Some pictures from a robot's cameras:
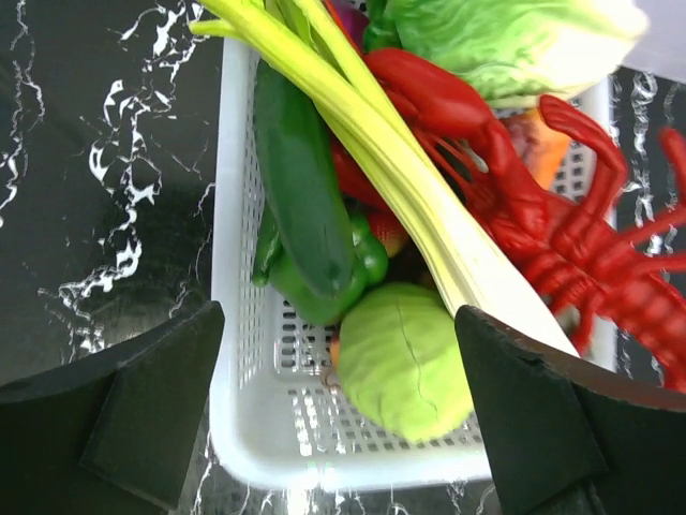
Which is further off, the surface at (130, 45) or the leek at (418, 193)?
the surface at (130, 45)
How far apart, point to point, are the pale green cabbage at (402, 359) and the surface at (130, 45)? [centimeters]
~30.9 cm
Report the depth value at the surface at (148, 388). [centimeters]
~9.3 cm
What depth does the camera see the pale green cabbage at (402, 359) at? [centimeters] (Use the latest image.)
~22.5 cm
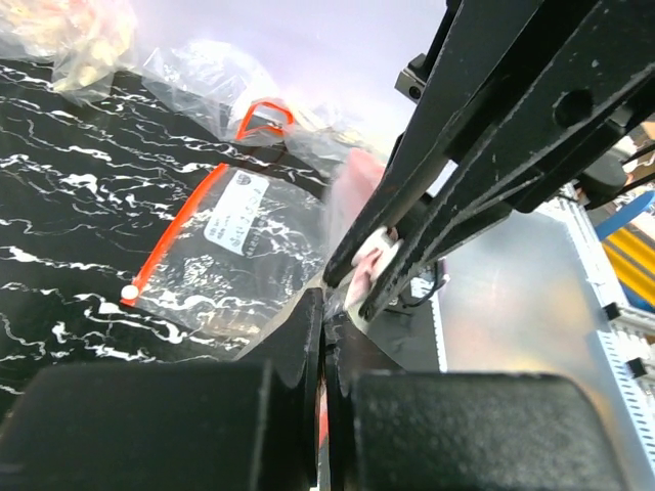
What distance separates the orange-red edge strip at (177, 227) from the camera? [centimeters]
~51.5 cm
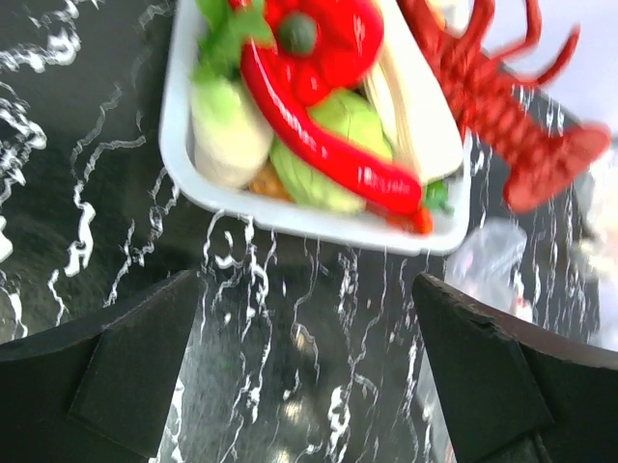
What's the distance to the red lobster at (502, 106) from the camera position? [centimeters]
~29.6 cm
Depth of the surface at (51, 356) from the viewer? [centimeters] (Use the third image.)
~6.6 cm
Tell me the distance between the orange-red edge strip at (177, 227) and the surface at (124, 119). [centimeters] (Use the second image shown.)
~21.8 cm
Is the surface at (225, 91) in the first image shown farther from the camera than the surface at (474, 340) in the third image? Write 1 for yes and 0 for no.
1
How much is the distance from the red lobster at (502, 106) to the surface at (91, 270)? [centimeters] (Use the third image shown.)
~33.8 cm
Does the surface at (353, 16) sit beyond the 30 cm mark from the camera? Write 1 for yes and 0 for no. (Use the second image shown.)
1
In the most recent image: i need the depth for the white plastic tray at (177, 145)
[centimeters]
~21.0 cm
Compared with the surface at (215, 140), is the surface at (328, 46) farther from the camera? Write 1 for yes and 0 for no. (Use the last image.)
0
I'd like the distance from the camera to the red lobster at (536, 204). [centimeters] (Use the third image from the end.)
~23.3 cm
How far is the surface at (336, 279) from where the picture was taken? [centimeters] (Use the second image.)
~13.5 cm
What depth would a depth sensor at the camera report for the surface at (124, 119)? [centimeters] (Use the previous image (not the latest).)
~59.7 cm
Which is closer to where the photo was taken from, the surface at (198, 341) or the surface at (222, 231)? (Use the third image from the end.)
the surface at (198, 341)
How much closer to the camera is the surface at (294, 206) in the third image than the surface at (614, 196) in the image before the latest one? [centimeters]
141.1 cm
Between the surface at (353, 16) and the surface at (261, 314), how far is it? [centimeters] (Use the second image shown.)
~48.9 cm
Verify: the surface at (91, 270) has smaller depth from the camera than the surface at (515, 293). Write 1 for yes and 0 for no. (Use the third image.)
1
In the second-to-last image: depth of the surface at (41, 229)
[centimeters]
~45.2 cm
